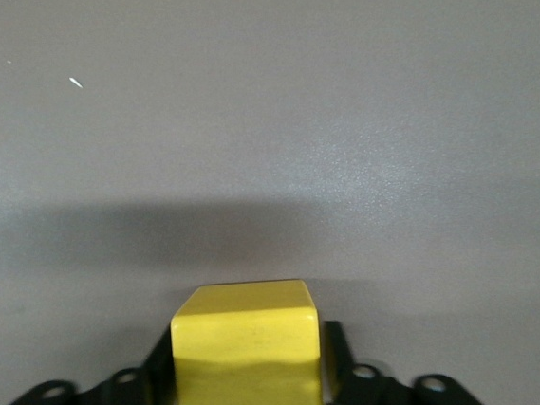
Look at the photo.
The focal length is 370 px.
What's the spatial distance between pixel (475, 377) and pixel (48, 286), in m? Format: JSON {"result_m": 0.204}
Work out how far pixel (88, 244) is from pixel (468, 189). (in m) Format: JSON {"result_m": 0.179}
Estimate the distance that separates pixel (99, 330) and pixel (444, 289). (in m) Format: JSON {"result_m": 0.162}
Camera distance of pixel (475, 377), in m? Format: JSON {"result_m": 0.168}
